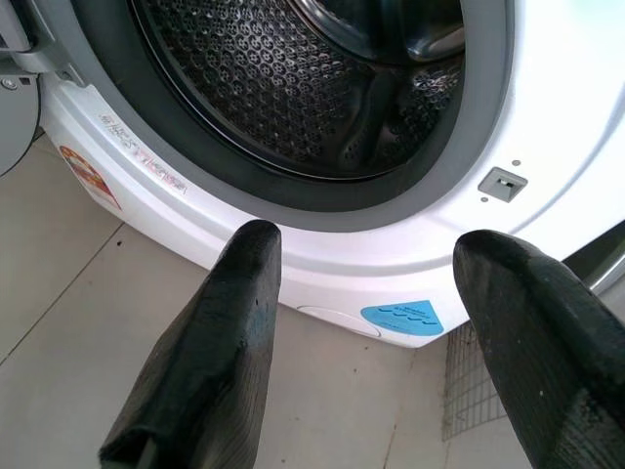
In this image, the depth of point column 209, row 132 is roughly 17.7 in.
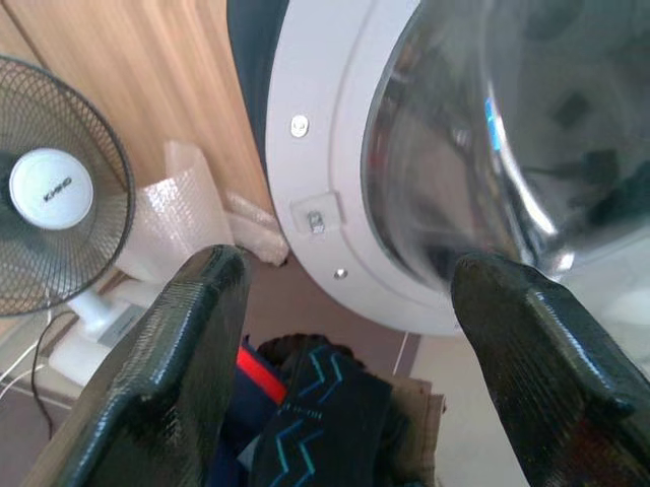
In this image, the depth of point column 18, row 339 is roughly 34.3 in.
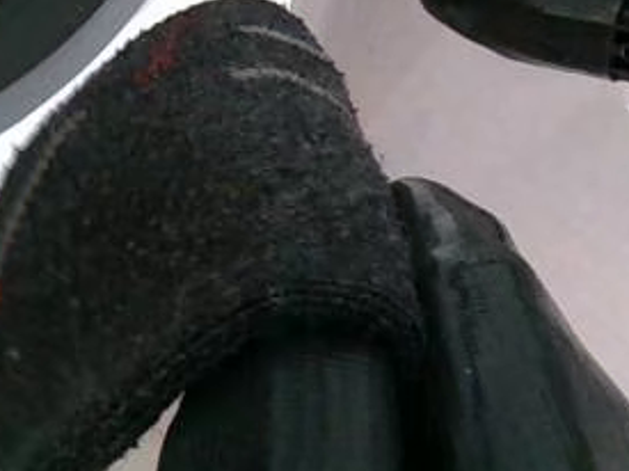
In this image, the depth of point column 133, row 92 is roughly 3.1 in.
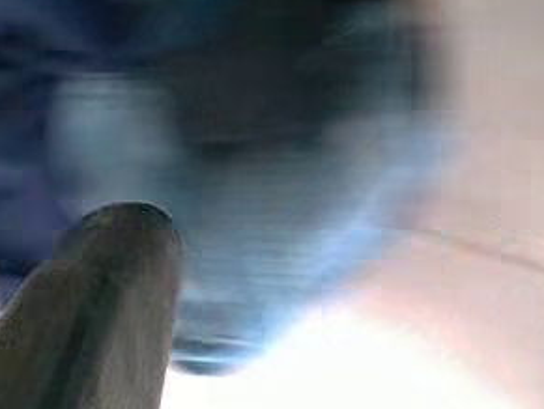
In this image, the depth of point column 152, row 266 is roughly 3.5 in.
